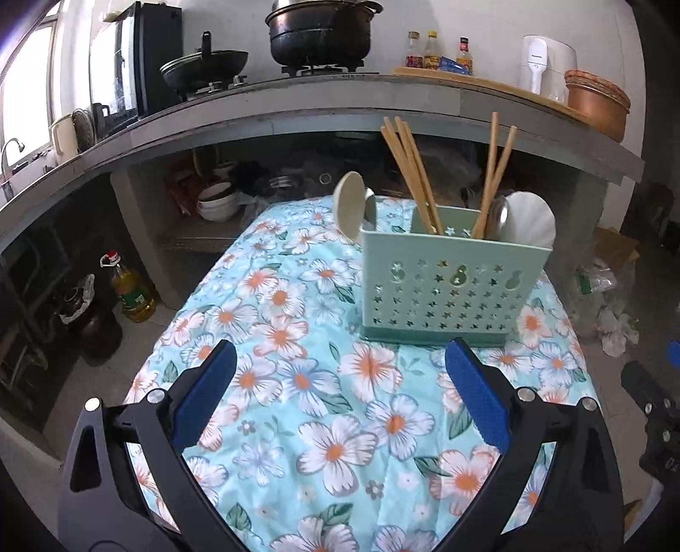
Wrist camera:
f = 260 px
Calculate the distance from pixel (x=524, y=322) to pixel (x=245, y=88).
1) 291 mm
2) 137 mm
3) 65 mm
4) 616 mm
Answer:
4
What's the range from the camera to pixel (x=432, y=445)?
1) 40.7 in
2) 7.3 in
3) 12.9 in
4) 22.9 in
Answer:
2
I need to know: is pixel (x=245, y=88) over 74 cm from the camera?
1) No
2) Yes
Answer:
1
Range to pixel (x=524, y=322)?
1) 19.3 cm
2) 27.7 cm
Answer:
2
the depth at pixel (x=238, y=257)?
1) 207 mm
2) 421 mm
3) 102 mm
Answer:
2
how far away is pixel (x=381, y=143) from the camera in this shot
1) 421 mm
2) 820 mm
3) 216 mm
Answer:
2
